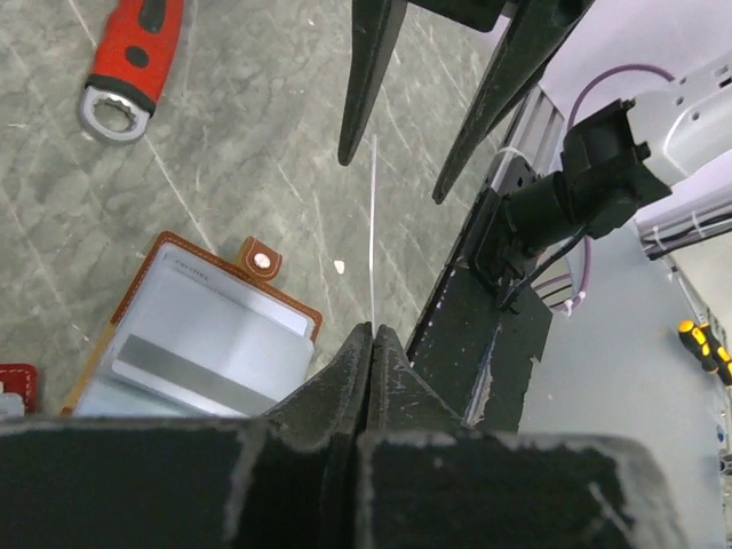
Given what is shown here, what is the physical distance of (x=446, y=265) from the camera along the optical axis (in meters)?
0.413

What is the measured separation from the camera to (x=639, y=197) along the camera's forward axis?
1.256 ft

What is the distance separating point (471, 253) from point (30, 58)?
326mm

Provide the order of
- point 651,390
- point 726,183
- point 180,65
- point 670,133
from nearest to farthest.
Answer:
1. point 180,65
2. point 670,133
3. point 651,390
4. point 726,183

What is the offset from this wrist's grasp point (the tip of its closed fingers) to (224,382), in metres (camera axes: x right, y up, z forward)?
(-0.073, -0.035, 0.099)

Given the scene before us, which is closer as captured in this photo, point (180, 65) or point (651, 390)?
point (180, 65)

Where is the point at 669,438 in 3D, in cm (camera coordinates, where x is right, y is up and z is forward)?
(35.9, -19.4, 55.5)

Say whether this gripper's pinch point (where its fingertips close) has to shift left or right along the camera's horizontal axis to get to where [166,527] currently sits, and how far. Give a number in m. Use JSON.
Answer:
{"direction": "left", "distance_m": 0.016}

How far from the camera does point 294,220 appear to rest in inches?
12.93

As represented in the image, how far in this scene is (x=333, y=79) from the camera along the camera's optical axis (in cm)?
40.4

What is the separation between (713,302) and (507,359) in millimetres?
766

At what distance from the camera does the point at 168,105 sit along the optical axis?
300 millimetres

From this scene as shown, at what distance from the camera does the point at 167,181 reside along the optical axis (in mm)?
283

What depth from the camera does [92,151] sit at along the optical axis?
26.3cm

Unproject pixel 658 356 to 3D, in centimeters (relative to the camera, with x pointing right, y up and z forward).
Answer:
(38.0, -10.6, 61.4)

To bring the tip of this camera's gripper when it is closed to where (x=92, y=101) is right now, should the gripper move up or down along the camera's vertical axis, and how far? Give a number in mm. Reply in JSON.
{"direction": "up", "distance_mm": 107}

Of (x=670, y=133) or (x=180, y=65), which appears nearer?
(x=180, y=65)

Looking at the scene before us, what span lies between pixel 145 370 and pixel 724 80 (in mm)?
402

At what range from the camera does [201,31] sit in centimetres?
33.6

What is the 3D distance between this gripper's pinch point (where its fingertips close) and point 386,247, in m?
0.227

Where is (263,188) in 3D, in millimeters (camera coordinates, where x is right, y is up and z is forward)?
(-65, 55, 322)

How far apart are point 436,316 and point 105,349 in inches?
8.96

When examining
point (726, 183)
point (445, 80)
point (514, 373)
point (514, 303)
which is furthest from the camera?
point (726, 183)

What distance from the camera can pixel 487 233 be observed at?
0.445 metres

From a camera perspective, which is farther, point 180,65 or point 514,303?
point 514,303

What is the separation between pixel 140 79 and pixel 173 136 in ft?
0.110

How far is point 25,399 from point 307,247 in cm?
17.1
